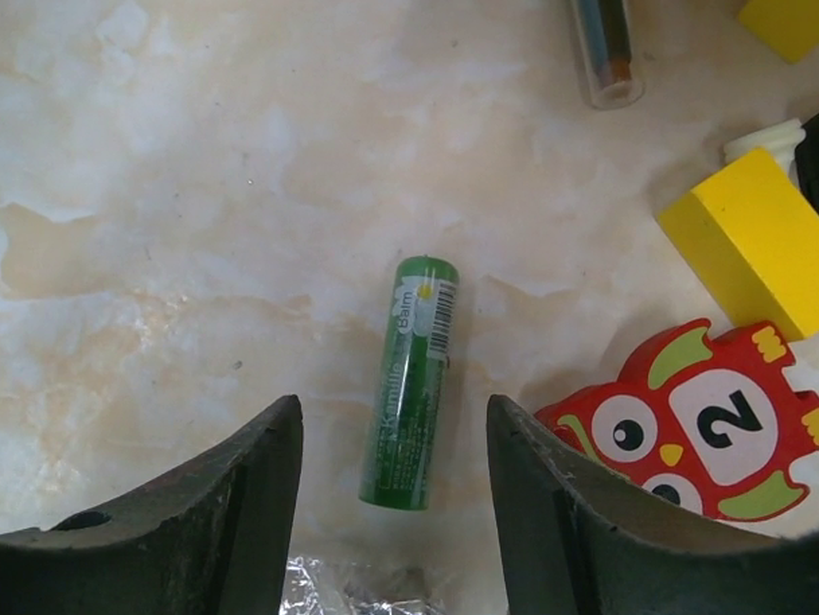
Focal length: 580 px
(1) What is the distance that the fingertips are from the red owl toy located at (x=701, y=424)?
Solution: About 0.081 meters straight-line.
(2) How far forward must the end effector still travel before its fingertips draw level with the green tube located at (x=416, y=355)?
Solution: Close to 0.014 meters.
(3) Determine the left-right offset of the green tube located at (x=416, y=355) from the fingertips.
Solution: It comes to 0.006 meters right.
